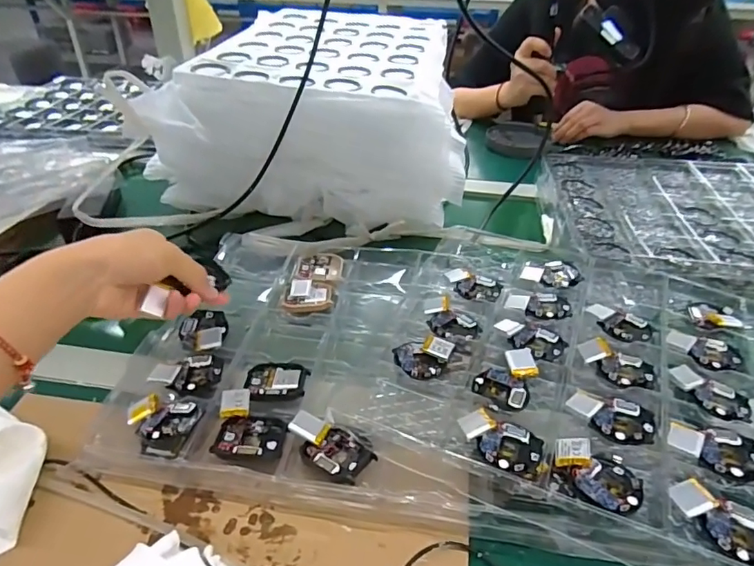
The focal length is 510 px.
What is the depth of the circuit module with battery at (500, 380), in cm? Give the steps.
Edge pixels: (476, 375), (537, 375)
True size ≈ 4.8 cm
Apparent size = 537 - 476 = 61 px
Distance = focal length × true size / apparent size = 510 × 4.8 / 61 = 40.1 cm
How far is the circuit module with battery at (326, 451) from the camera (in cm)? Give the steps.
Edge pixels: (292, 418), (362, 470)
True size ≈ 6.3 cm
Apparent size = √((362 - 292)² + (470 - 418)²) = 87 px
Distance = focal length × true size / apparent size = 510 × 6.3 / 87 = 36.9 cm
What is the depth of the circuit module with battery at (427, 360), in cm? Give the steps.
Edge pixels: (392, 350), (453, 350)
True size ≈ 5.0 cm
Apparent size = 453 - 392 = 61 px
Distance = focal length × true size / apparent size = 510 × 5.0 / 61 = 41.8 cm
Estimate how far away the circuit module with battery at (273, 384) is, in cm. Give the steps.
Edge pixels: (245, 381), (305, 381)
True size ≈ 5.0 cm
Apparent size = 305 - 245 = 60 px
Distance = focal length × true size / apparent size = 510 × 5.0 / 60 = 42.5 cm
